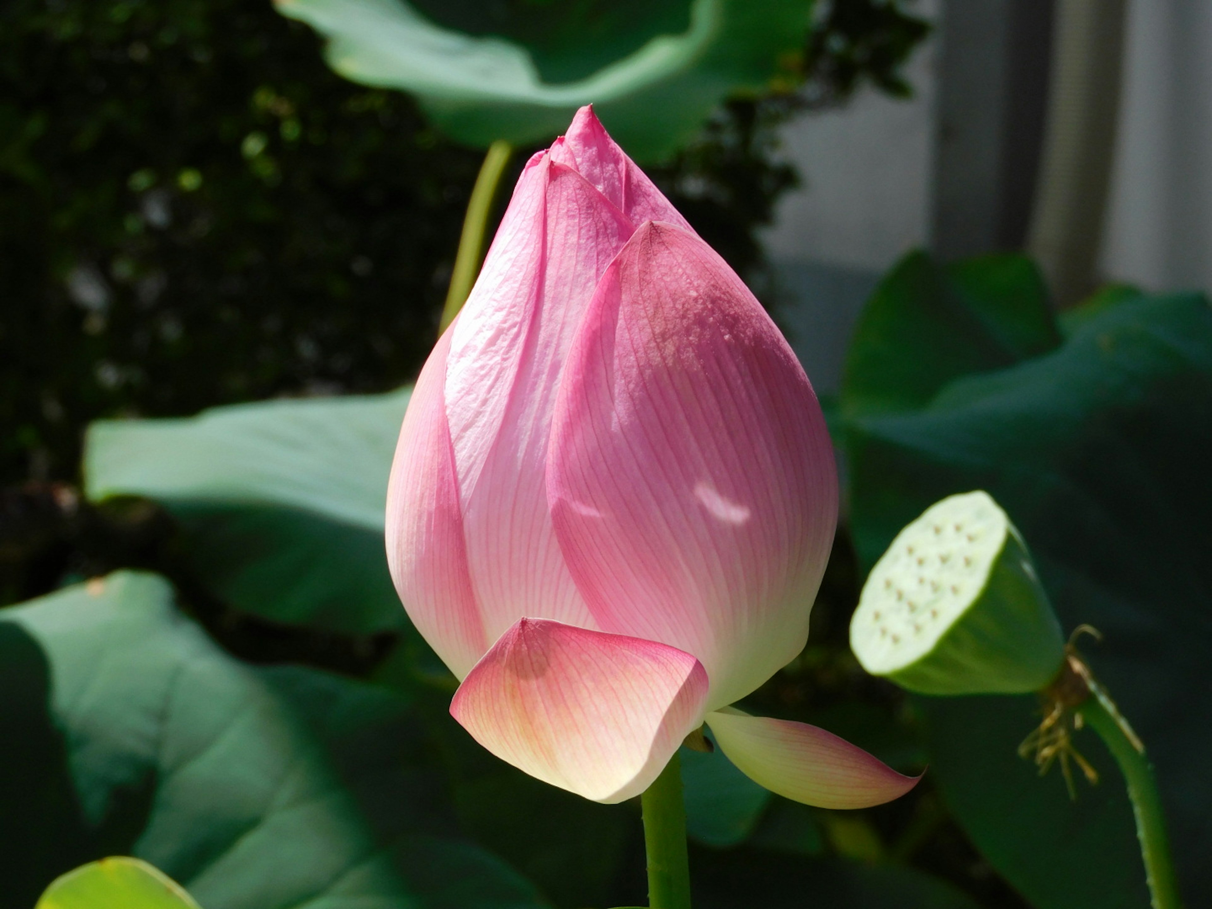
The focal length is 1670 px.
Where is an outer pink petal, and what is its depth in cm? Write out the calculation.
Position in the image: (522, 389)
Opposite edges: (490, 640), (548, 160)
Apparent size = √((548 - 490)² + (640 - 160)²) = 483 px
Actual size ≈ 10.7 cm
Depth = focal length · actual size / apparent size = 1670 · 10.7 / 483 = 37.0 cm
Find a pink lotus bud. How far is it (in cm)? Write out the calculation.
Position in the image: (614, 496)
Opposite edges: (556, 142), (658, 772)
Apparent size = √((658 - 556)² + (772 - 142)²) = 638 px
Actual size ≈ 13.8 cm
Depth = focal length · actual size / apparent size = 1670 · 13.8 / 638 = 36.1 cm
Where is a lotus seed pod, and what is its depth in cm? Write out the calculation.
Position in the image: (959, 607)
Opposite edges: (884, 554), (1053, 675)
Apparent size = √((1053 - 884)² + (675 - 554)²) = 208 px
Actual size ≈ 5.3 cm
Depth = focal length · actual size / apparent size = 1670 · 5.3 / 208 = 42.6 cm
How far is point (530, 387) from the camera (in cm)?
36.8
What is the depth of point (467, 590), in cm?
37.0
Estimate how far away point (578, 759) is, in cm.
35.4
